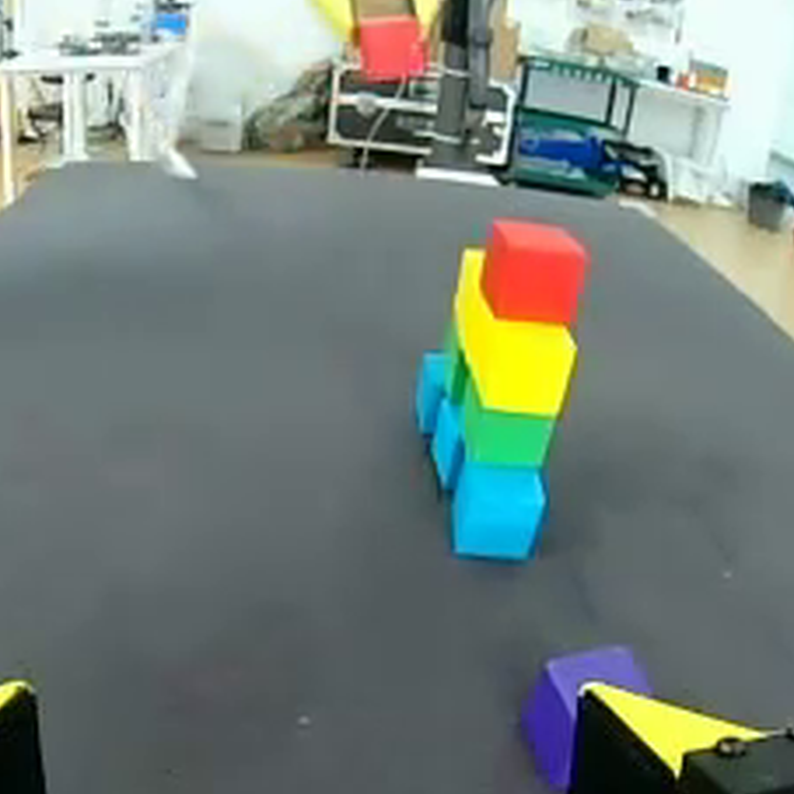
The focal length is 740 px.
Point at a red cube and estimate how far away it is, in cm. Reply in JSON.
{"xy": [533, 267], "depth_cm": 25.2}
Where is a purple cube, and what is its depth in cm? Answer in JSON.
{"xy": [547, 722], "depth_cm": 20.6}
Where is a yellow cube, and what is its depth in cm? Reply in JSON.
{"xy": [515, 358], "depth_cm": 25.9}
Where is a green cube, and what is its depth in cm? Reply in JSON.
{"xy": [501, 442], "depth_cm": 27.8}
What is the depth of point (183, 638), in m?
0.243
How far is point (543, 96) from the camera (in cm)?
409.8
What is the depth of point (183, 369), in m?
0.392
